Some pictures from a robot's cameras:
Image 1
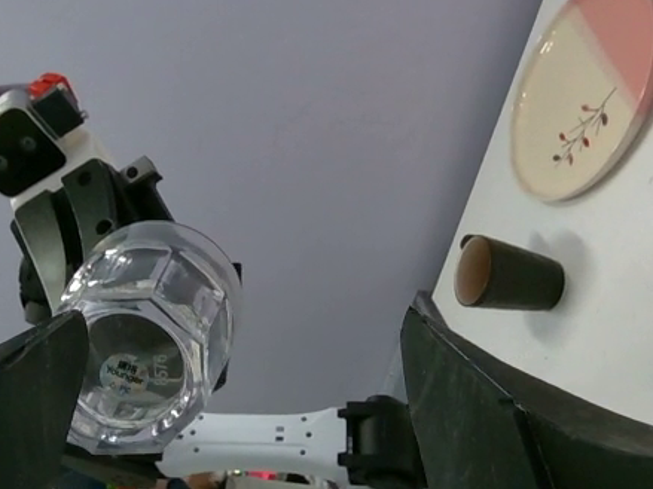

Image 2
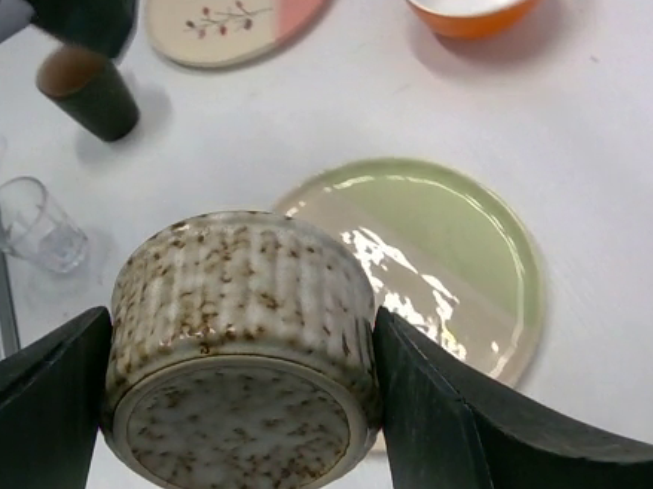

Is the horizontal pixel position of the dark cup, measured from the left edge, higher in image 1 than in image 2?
yes
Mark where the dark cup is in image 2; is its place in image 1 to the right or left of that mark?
right
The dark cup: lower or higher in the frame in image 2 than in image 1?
higher
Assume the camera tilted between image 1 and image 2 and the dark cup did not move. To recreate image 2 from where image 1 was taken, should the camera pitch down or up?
down
